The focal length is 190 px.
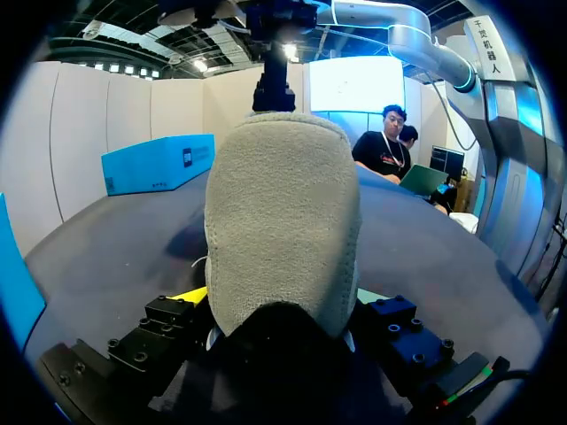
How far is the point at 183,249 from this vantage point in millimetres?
197

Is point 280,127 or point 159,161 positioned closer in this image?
point 280,127

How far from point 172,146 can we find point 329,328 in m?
0.499

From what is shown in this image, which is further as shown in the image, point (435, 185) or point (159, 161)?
point (435, 185)

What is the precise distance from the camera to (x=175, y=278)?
0.153 m

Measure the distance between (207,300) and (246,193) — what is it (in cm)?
6.0

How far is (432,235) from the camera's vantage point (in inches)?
8.65

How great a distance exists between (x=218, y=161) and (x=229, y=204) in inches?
0.55

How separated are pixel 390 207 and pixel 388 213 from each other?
0.124 feet

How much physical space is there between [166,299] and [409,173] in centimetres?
109.5

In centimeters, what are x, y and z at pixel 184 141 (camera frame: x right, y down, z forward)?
(-27.8, -21.8, 45.5)

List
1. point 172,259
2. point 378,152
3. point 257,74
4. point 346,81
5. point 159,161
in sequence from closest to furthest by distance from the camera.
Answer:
1. point 172,259
2. point 159,161
3. point 378,152
4. point 346,81
5. point 257,74

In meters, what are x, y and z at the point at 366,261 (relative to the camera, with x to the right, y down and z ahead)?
(0.090, 0.047, 0.180)

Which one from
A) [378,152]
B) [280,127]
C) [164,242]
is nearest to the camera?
[280,127]

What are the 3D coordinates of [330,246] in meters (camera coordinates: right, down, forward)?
(0.015, 0.009, 0.054)

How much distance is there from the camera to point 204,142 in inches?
23.57

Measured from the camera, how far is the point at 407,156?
1.262 metres

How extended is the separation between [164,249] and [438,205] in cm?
138.7

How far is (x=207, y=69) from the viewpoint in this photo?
3.983 metres

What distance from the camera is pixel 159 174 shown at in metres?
0.404

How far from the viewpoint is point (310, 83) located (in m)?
1.755

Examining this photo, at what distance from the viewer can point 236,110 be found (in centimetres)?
219.2
